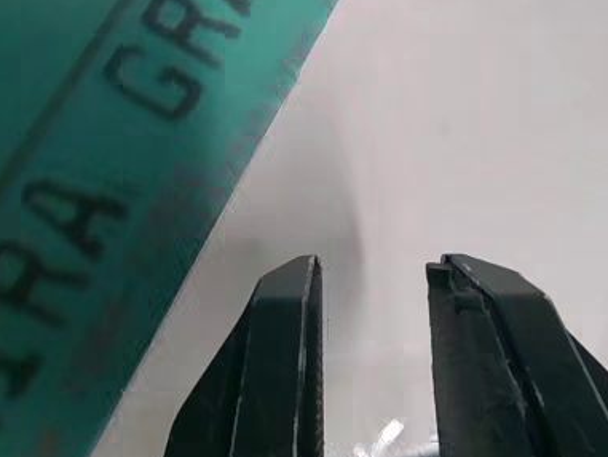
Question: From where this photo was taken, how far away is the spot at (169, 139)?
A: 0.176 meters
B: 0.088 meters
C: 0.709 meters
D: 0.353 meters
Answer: B

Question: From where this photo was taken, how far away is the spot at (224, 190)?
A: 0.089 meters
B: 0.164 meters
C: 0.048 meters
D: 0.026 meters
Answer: A

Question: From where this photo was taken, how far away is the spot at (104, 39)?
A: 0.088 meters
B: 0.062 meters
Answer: A

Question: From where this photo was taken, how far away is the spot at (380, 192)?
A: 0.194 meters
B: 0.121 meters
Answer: B

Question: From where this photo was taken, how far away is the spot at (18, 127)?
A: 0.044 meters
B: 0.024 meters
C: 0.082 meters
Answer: C

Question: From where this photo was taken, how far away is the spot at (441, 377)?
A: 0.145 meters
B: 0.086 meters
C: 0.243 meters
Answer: B

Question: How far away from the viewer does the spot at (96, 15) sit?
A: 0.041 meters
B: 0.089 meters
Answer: B

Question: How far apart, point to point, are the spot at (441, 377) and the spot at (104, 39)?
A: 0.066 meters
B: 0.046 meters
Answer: A

